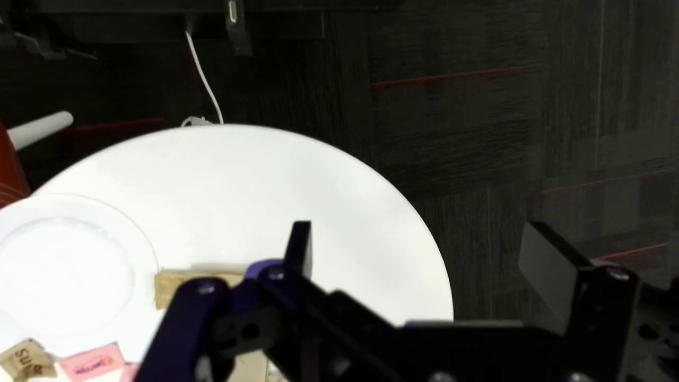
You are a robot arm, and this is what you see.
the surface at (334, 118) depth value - 1.20 m
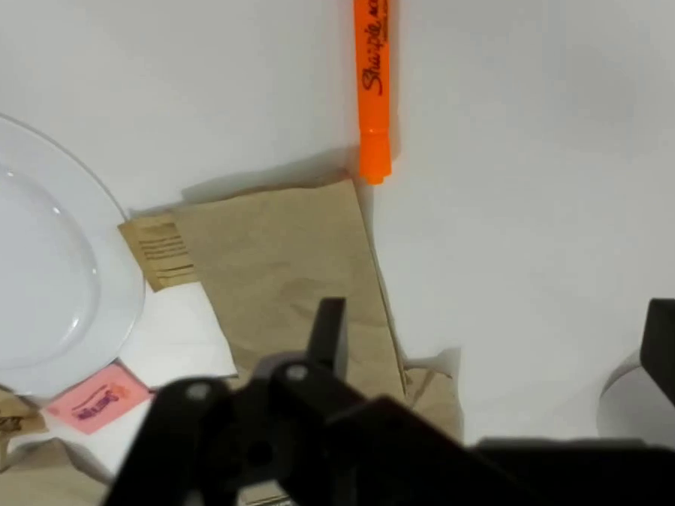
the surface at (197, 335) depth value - 0.36 m
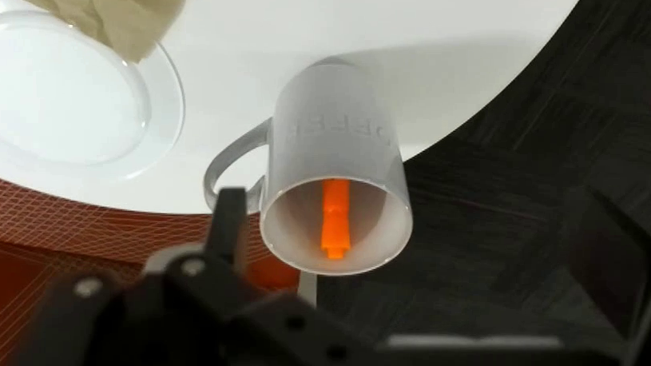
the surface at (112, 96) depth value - 0.42 m
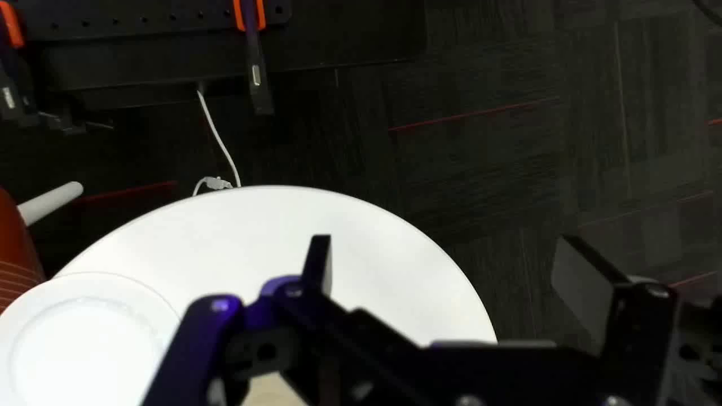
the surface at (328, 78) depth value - 1.16 m
